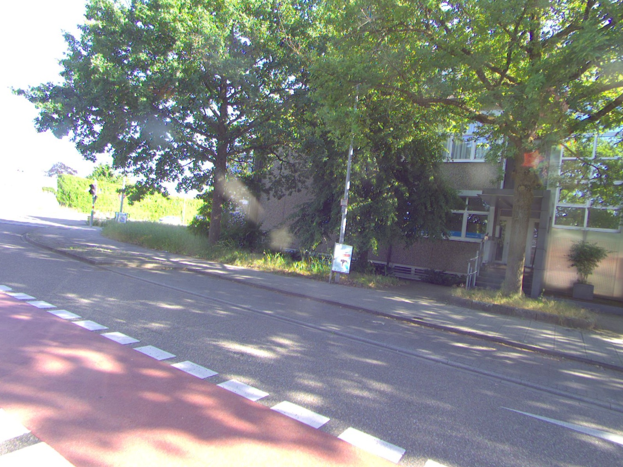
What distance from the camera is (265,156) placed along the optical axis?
2576cm

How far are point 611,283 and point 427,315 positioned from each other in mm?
11513

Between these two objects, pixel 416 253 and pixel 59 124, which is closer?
pixel 59 124

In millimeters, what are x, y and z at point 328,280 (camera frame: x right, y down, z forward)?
(556, 1453, 12389)

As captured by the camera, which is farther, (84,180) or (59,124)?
(84,180)

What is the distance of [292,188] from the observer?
22399mm

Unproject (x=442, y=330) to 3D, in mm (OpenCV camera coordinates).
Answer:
(2678, 1895, 7680)

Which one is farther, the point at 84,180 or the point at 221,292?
the point at 84,180

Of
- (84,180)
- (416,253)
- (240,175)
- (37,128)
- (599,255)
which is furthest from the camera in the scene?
(84,180)

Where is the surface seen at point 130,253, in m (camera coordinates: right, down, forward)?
(-6.57, 0.71, 14.26)

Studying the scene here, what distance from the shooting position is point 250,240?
18617mm

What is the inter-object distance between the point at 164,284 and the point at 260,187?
1217cm

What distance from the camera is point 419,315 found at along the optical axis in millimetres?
8576

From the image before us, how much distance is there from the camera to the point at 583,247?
45.5ft

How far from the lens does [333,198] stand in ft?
48.4

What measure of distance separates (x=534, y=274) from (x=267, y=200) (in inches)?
638

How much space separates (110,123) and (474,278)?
15.6m

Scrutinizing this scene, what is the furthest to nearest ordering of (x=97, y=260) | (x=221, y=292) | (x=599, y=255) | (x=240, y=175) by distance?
(x=240, y=175) > (x=599, y=255) > (x=97, y=260) > (x=221, y=292)

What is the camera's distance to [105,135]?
1530cm

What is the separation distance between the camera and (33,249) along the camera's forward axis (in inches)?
528

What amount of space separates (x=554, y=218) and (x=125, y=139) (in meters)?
19.4

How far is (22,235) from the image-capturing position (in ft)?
58.5

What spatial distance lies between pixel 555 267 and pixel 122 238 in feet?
64.8
